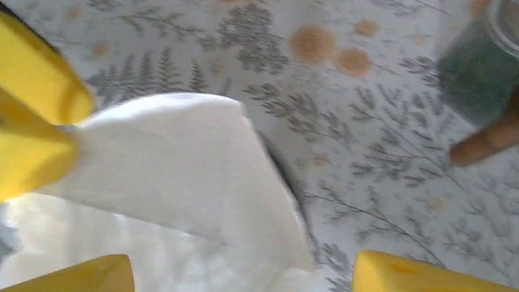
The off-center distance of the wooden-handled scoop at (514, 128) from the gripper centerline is 16.6 cm to the right.
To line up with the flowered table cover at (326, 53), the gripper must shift right.
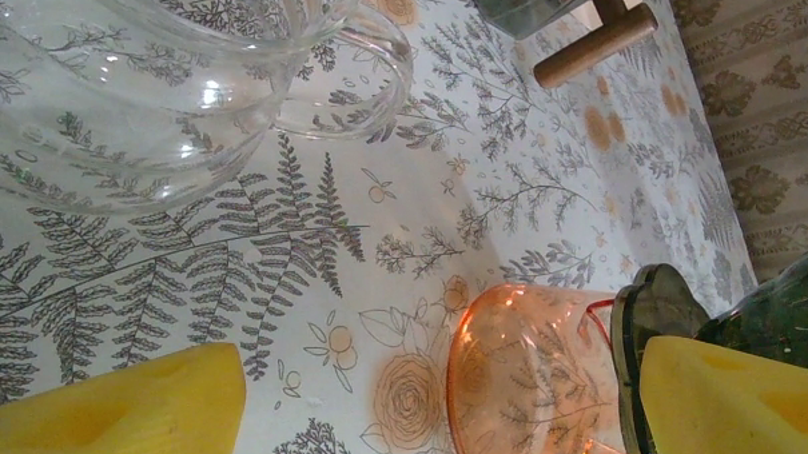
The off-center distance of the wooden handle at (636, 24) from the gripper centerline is 11.9 cm to the right.
